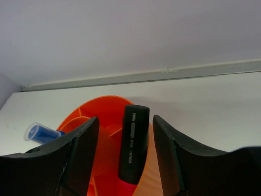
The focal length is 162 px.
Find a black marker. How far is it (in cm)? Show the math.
Position in the image: (133, 143)
Endpoints: (130, 183), (138, 105)
Size in pixels = sqrt((138 - 130)**2 + (183 - 105)**2) = 78 px
Real size ~ 7.2 cm
Depth = focal length * real size / size in pixels = 162 * 7.2 / 78 = 15.0 cm
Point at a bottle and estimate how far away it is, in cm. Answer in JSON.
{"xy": [40, 132], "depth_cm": 14.1}
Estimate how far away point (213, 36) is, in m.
0.257
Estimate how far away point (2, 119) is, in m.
0.560
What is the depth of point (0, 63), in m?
0.527
